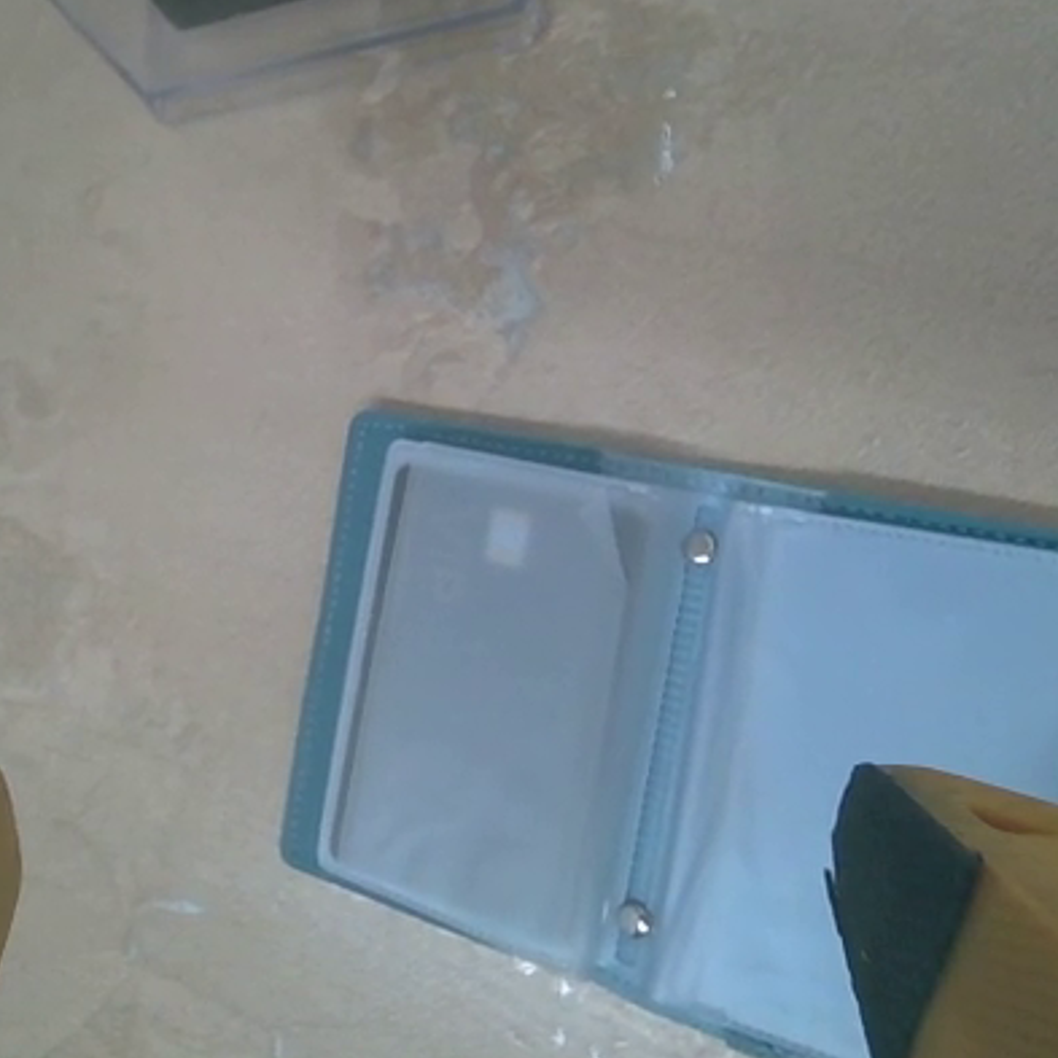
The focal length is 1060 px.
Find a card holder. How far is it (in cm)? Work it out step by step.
Position in the image: (604, 677)
Opposite edges: (685, 1021), (782, 486)
Apparent size = sqrt((782 - 685)**2 + (1021 - 486)**2) = 544 px
Physical size ~ 10.3 cm
Distance from the camera = focal length * physical size / apparent size = 1060 * 10.3 / 544 = 20.1 cm
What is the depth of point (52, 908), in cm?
27.5
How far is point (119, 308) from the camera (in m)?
0.277
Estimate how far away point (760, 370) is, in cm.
20.4
